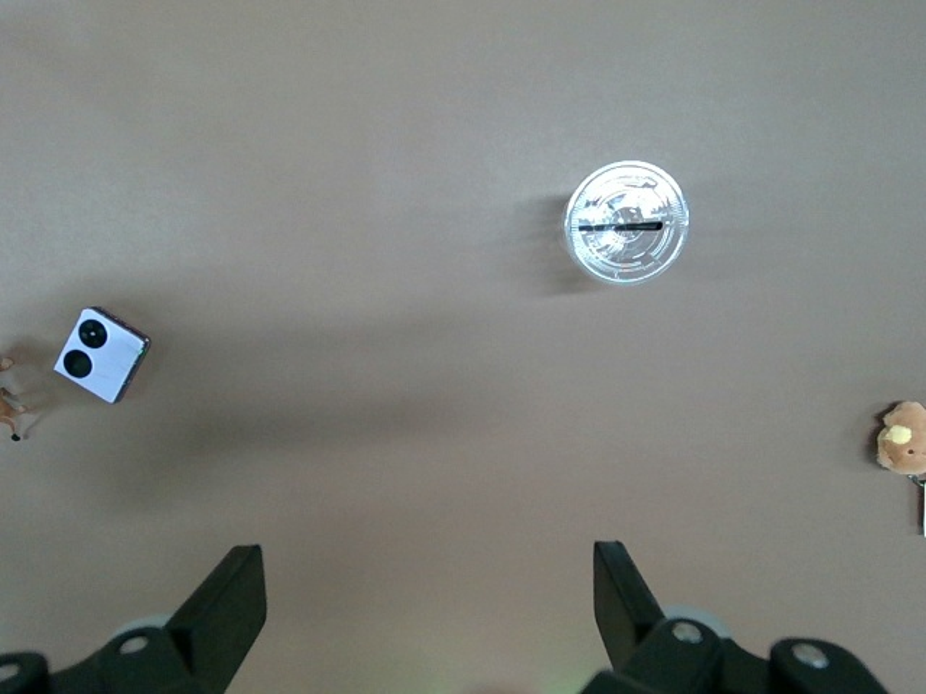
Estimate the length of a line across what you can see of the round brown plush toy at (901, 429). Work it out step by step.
Physical span ≈ 7.5 cm
Endpoints: (901, 404), (901, 473)
Span in pixels = 473 - 404 = 69 px
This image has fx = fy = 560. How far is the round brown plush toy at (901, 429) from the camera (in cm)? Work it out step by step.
Distance = focal length * physical span / span in pixels = 560 * 7.5 / 69 = 60.9 cm
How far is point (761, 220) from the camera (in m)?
0.573
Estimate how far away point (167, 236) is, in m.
0.595
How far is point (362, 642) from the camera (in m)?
0.684
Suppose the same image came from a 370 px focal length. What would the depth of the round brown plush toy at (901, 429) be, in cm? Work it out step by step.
Distance = focal length * physical span / span in pixels = 370 * 7.5 / 69 = 40.2 cm
